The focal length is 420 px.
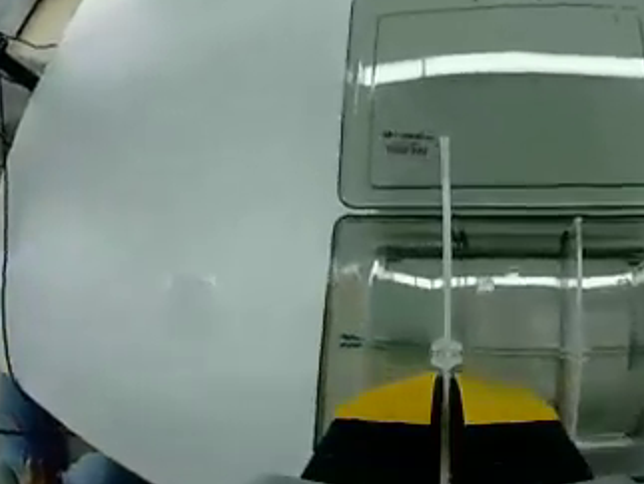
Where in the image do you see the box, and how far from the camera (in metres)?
(509, 341), 0.190 metres

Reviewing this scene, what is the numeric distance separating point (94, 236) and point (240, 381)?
208 millimetres

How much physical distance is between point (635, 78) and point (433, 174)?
0.108 metres

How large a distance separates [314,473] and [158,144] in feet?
1.081

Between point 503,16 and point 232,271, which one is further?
point 232,271

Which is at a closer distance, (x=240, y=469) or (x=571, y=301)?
(x=571, y=301)

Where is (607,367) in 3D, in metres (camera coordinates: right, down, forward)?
(0.133, 0.067, 0.165)

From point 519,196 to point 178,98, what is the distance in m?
0.304

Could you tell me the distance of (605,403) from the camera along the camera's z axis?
161mm

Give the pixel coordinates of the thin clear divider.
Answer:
(445,301)

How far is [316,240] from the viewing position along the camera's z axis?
252mm

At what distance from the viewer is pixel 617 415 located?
0.513ft

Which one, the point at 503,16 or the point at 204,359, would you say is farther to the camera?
the point at 204,359

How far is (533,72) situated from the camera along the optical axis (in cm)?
16.4

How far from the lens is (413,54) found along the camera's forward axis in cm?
19.0

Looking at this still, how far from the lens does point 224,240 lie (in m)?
0.282

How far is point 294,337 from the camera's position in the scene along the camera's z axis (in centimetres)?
24.2

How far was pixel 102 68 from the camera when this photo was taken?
0.446 metres

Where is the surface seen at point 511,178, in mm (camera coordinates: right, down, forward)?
(83, -28, 171)
